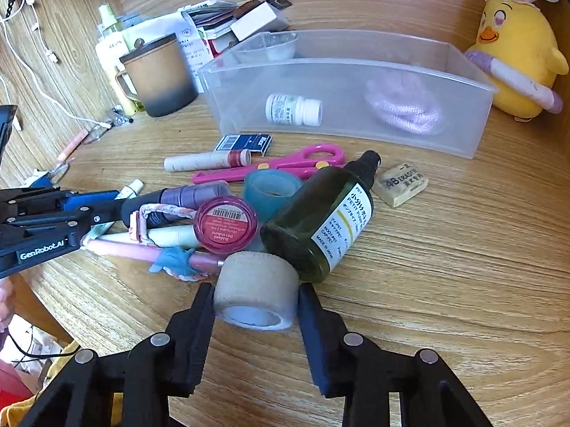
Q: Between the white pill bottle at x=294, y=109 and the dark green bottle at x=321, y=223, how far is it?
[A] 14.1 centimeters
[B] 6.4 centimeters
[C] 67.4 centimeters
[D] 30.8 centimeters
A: [A]
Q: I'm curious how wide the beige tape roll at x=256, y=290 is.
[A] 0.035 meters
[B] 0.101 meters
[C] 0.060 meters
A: [A]
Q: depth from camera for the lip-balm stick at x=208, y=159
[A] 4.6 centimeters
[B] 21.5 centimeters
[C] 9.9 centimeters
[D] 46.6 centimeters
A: [B]
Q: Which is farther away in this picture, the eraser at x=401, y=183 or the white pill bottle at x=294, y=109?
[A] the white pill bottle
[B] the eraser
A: [A]
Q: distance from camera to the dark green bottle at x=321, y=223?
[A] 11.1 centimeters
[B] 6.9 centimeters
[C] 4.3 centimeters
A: [A]
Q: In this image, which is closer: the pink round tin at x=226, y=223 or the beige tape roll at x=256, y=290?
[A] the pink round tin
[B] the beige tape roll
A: [B]
